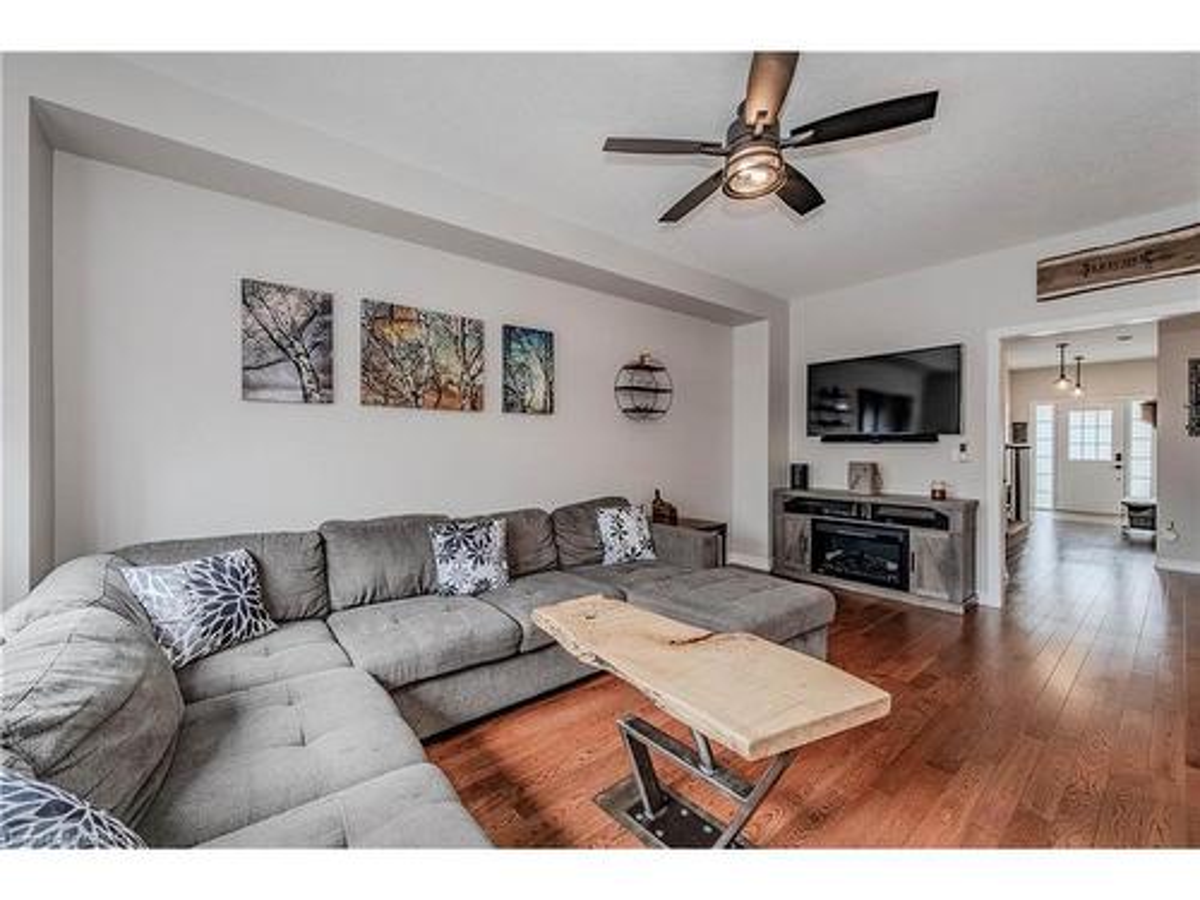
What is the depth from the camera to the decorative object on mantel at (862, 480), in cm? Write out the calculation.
Edges: (846, 478), (882, 478)
Real span across the line of sight ≈ 31.1 cm
Apparent span = 882 - 846 = 36 px
Focal length ≈ 520 px
Distance = focal length × real span / apparent span = 520 × 31.1 / 36 = 449.2 cm
